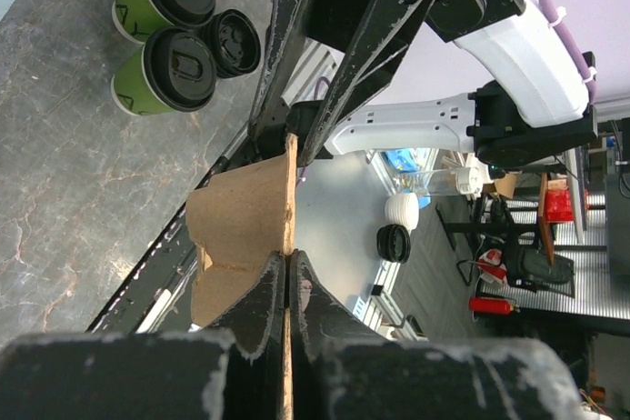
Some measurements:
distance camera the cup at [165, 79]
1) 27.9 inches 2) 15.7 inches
2
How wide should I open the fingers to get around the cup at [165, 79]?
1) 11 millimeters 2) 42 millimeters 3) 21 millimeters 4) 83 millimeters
4
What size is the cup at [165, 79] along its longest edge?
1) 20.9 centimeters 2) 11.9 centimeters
2
